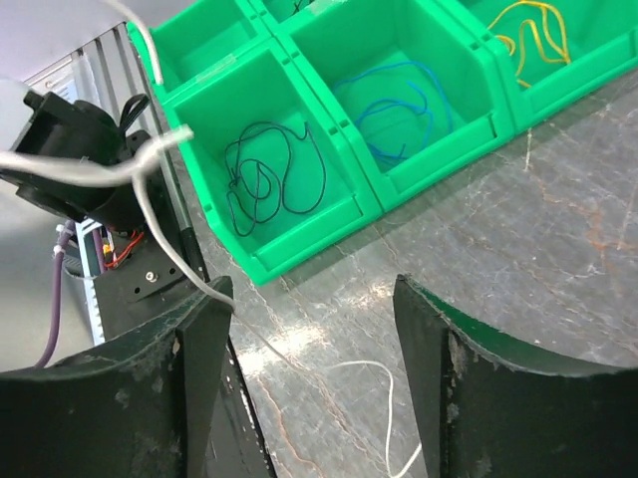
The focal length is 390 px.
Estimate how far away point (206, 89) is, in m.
0.346
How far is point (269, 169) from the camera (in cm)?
36.9
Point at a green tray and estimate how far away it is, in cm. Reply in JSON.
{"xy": [262, 87], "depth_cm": 36.6}
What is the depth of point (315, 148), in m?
0.379
